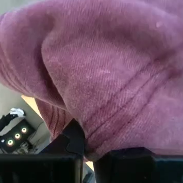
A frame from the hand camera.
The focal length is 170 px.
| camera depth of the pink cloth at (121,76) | 3.5 inches. |
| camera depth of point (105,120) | 3.2 inches. |
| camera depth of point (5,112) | 90.7 inches. |
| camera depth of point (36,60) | 3.9 inches. |
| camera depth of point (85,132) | 3.2 inches. |
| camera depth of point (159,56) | 3.9 inches. |
